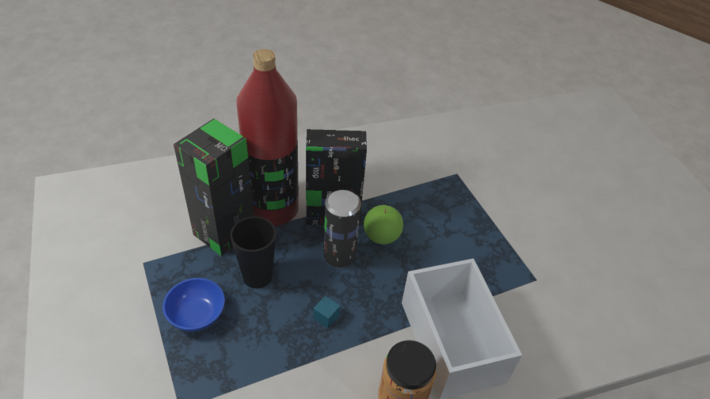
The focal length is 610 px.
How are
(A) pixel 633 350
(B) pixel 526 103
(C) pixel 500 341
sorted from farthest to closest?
(B) pixel 526 103 > (A) pixel 633 350 > (C) pixel 500 341

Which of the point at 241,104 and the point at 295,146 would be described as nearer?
the point at 241,104

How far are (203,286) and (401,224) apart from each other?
1.069 feet

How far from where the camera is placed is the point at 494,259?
1.010m

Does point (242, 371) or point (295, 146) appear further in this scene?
point (295, 146)

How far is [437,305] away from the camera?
0.940 meters

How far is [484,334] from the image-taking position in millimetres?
896

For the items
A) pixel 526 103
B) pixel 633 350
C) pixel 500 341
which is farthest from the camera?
pixel 526 103

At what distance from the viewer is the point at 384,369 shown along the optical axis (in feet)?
2.542

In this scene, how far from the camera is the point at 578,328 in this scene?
0.930 metres

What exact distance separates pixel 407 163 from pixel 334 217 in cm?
31.1

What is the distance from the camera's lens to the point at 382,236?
3.219 feet

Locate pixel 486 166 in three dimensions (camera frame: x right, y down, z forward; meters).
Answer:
(0.251, -0.063, 1.161)

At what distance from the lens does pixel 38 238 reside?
0.986 meters

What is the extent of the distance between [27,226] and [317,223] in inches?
50.30

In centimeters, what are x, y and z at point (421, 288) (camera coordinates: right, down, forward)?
(10.1, 13.4, 91.6)

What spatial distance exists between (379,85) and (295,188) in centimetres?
155.2

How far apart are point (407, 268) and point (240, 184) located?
0.980 ft

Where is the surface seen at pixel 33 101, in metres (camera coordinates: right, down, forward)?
(-1.206, -0.367, 2.287)

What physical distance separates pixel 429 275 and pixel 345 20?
6.966ft

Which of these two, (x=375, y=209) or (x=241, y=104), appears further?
(x=375, y=209)

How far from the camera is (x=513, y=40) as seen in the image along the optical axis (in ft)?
9.049

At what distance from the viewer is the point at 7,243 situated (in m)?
1.840
